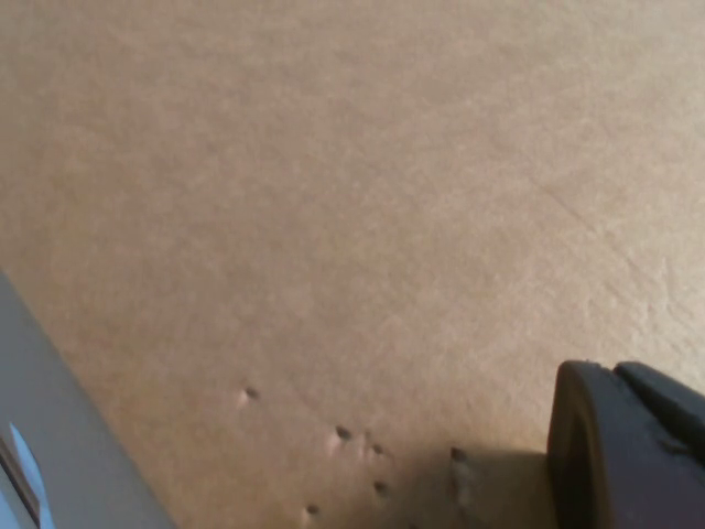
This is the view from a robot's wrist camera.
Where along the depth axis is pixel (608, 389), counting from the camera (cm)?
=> 10.2 cm
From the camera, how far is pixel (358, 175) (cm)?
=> 14.8 cm
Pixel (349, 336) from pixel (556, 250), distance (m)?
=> 0.052 m
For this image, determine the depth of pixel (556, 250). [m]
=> 0.145 m
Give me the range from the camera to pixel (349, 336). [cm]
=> 12.5 cm
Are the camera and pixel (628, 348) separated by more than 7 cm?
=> yes
